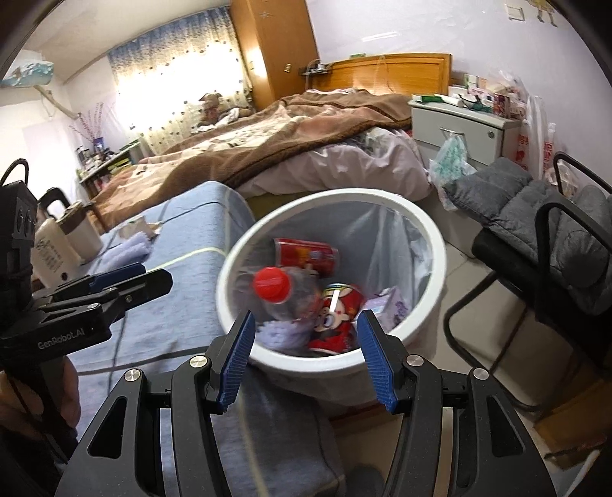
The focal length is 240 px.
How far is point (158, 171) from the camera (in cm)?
111.2
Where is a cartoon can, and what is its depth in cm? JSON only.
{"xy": [336, 317], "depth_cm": 25.5}
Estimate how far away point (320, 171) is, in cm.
73.1
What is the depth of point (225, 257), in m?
0.32
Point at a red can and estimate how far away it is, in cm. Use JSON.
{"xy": [306, 254], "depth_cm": 30.1}
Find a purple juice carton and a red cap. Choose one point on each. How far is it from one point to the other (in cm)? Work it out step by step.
Purple juice carton: at (388, 306), depth ~ 23.9 cm
Red cap: at (272, 284), depth ~ 20.1 cm
Offset across the image ~ 12.1 cm
Depth offset = 23.9 - 20.1 = 3.8 cm
Straight-line distance = sqrt(offset across the image**2 + depth offset**2) = sqrt(12.1**2 + 3.8**2) = 12.7 cm
